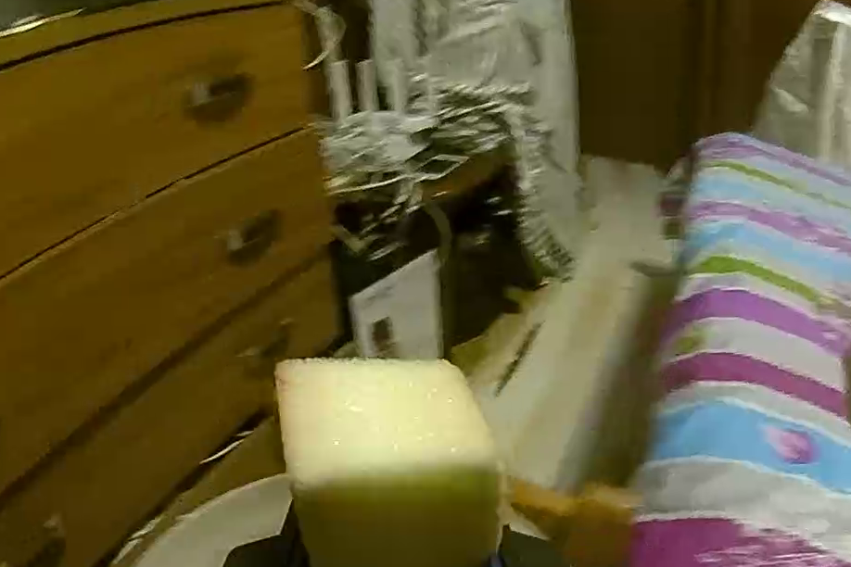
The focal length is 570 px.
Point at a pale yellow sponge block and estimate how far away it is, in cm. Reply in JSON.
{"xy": [389, 445], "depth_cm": 8.3}
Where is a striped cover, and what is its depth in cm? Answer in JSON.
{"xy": [801, 244], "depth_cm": 62.5}
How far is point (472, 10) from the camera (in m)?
1.14
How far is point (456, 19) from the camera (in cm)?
114.7
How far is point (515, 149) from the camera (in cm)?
117.5
